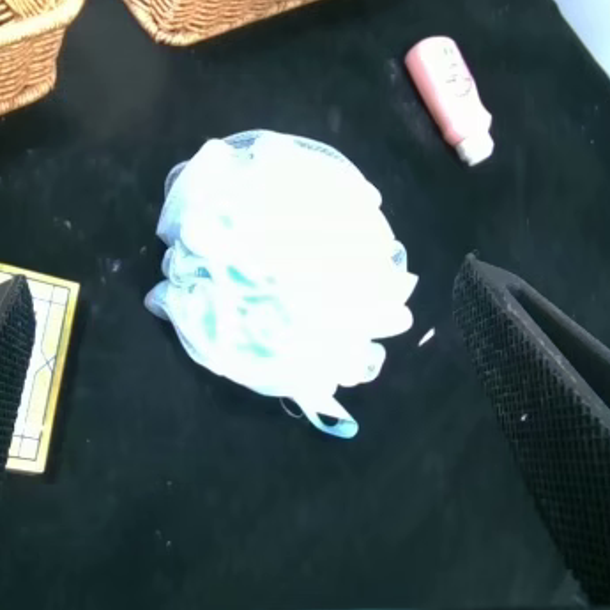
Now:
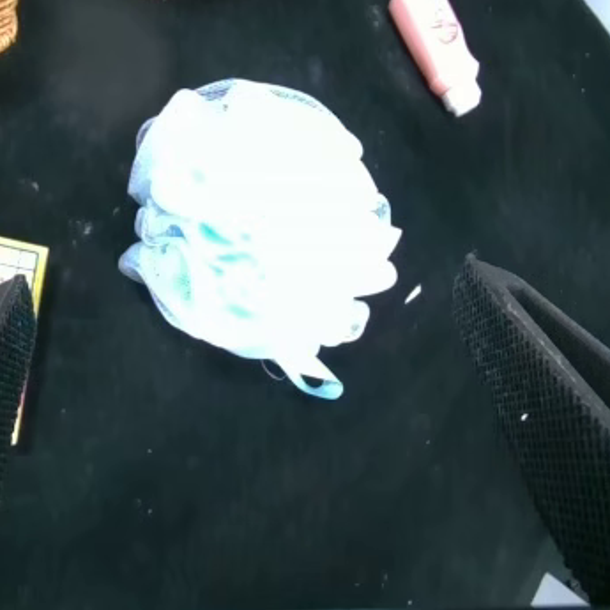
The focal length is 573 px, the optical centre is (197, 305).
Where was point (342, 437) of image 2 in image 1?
[356, 476]
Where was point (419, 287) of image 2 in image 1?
[433, 330]
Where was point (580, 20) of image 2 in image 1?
[589, 75]
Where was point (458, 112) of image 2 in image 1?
[471, 161]
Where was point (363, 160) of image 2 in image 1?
[381, 208]
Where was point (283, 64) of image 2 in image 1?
[304, 113]
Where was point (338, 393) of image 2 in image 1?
[353, 432]
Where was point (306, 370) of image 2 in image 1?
[323, 409]
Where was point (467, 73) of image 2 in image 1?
[480, 125]
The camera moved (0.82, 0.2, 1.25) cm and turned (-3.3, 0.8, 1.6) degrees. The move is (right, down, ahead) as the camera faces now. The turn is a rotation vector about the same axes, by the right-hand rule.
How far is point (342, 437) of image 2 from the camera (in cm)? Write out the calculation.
Match in image 1: (356, 476)
Lens distortion: small
Corrected for the turn = (356, 476) rotated by (3.3, -0.8, -1.6) degrees = (349, 436)
Shift in x = 349 - 342 = 7 px, too small to triangulate
Depth by eye ~ 34.5 cm
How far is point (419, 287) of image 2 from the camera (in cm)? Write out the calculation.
Match in image 1: (433, 330)
Lens distortion: small
Corrected for the turn = (433, 330) rotated by (3.3, -0.8, -1.6) degrees = (424, 290)
Shift in x = 424 - 419 = 5 px, too small to triangulate
Depth by eye ~ 40.8 cm
